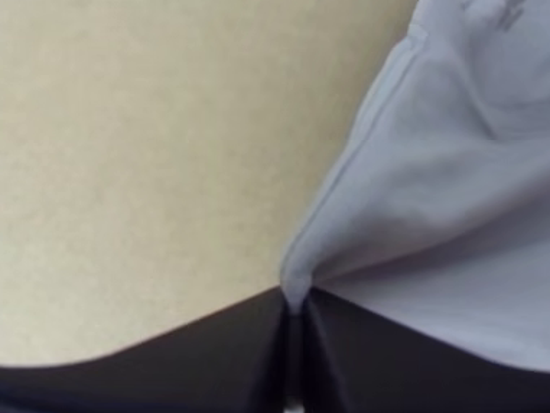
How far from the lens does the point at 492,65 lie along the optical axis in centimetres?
23.5

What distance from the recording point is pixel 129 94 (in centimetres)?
21.8

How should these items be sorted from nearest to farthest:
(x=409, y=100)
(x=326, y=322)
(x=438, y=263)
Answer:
(x=326, y=322) < (x=438, y=263) < (x=409, y=100)

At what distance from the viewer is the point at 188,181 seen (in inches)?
8.29

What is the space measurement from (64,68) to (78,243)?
0.085 m

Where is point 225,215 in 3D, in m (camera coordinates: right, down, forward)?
(-0.020, 0.004, 0.209)

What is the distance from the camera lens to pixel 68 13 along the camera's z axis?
0.226 m

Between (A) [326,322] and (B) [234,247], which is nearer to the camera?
(A) [326,322]

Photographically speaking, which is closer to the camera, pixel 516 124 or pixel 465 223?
pixel 465 223

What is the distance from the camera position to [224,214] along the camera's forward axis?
209 millimetres

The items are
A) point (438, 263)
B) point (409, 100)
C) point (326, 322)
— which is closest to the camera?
point (326, 322)

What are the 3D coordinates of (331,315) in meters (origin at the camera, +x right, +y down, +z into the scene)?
(0.009, 0.019, 0.083)

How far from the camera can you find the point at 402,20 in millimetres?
240

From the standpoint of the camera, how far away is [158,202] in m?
0.207

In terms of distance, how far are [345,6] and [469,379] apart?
8.84 inches

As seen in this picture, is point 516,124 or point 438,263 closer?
point 438,263

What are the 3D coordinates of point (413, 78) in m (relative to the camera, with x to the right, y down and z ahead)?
(0.064, -0.059, 0.220)

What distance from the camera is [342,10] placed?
239 millimetres

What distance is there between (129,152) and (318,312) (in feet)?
0.492

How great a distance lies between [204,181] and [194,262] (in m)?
0.035

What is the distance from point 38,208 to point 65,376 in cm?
17.4

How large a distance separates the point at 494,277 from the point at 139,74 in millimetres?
184

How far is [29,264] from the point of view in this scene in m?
0.196
